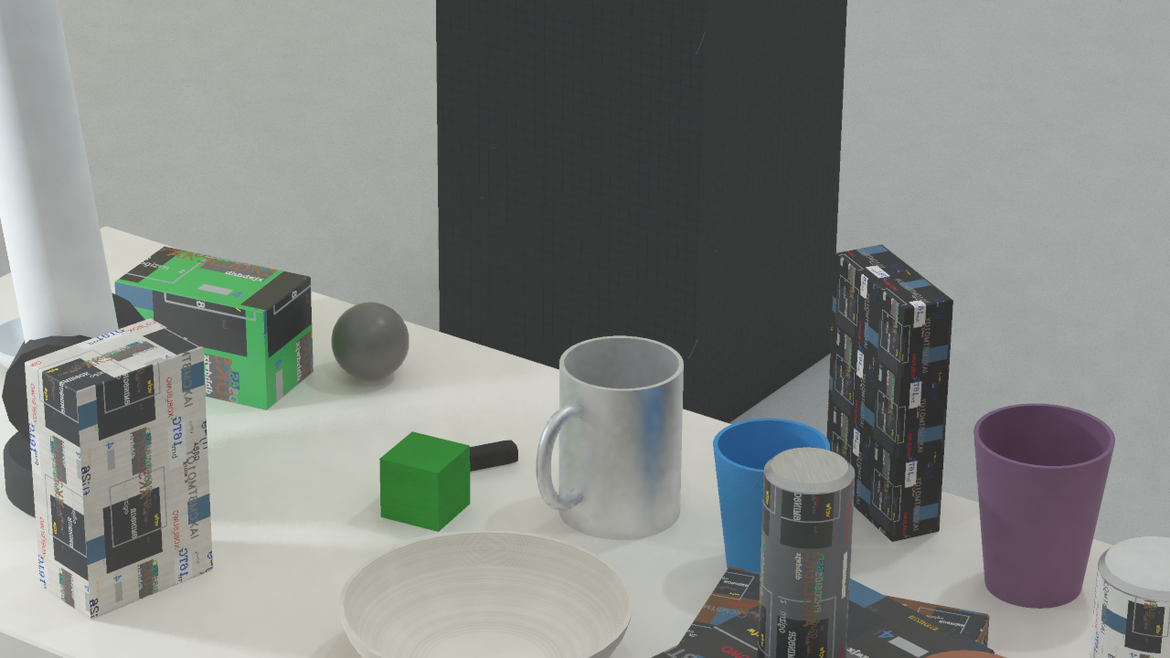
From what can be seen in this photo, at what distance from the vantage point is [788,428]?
224.5 centimetres

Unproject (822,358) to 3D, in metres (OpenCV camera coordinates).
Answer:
(0.298, 0.037, 4.311)

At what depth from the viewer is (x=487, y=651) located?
7.043 ft

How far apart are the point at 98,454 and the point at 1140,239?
2738 millimetres

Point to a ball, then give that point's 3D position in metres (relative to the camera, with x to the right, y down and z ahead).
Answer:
(370, 341), at (-0.154, 0.009, 2.461)

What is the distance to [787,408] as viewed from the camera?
4.197 meters

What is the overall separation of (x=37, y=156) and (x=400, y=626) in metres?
0.383

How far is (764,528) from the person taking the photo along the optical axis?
6.585 ft

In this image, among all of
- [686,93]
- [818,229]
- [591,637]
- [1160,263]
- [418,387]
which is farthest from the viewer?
[1160,263]

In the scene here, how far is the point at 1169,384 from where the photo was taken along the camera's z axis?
4.264m

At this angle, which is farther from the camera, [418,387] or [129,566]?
[418,387]

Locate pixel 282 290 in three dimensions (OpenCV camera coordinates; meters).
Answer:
(-0.216, -0.028, 2.451)

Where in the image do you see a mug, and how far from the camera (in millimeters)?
(616, 439), 2252 millimeters

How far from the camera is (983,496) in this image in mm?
2193

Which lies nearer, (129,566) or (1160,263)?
(129,566)

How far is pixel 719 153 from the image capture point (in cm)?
396.3

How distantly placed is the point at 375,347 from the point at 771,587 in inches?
21.14

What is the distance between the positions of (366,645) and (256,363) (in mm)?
419

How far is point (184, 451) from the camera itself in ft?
7.190
